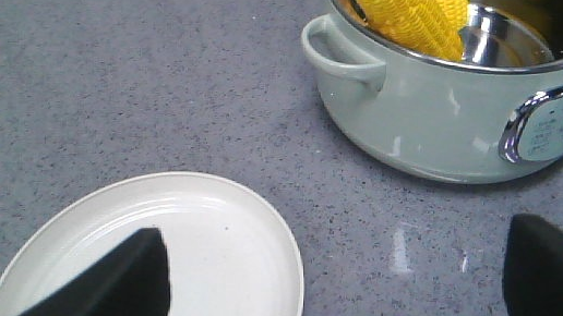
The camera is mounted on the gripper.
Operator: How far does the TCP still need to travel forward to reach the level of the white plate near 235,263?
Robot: Roughly 8.6 inches
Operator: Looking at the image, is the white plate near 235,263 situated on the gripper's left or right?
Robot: Left
